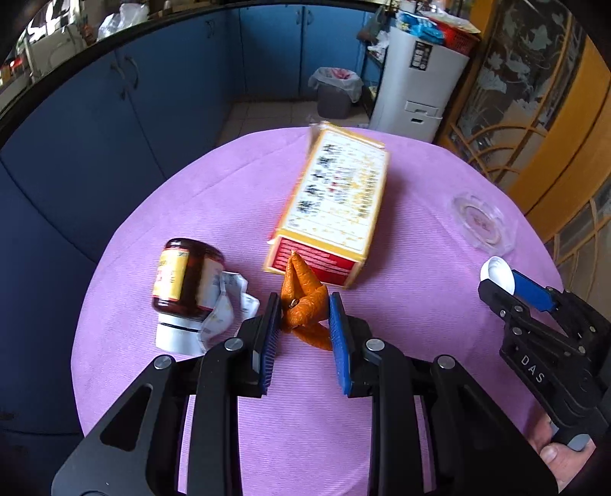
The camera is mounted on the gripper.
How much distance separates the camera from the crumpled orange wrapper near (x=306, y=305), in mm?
108 mm.

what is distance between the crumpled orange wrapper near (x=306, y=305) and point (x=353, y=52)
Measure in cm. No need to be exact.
It comes to 160 cm.

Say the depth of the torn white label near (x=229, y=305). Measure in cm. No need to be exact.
Its depth is about 13 cm.

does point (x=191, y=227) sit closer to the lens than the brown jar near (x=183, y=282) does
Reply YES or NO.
NO

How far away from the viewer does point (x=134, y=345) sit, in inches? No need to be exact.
Its depth is about 5 in.

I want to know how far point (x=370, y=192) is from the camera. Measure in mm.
It's roughly 159 mm from the lens.

